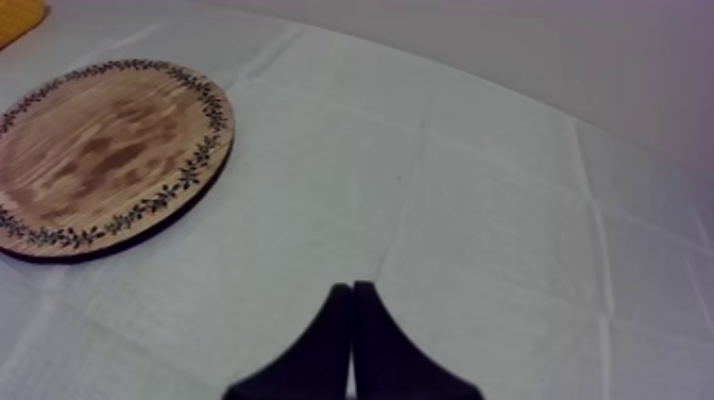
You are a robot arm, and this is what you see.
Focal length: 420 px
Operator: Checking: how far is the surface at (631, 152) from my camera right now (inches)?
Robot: 22.1 in
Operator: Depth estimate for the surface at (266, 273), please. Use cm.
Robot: 29.4 cm
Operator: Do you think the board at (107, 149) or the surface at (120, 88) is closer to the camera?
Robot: the board at (107, 149)
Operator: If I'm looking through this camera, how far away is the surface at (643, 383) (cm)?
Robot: 28.7 cm
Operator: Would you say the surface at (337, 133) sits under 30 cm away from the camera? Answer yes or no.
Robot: no
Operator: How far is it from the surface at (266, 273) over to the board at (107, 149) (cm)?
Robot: 20.3 cm
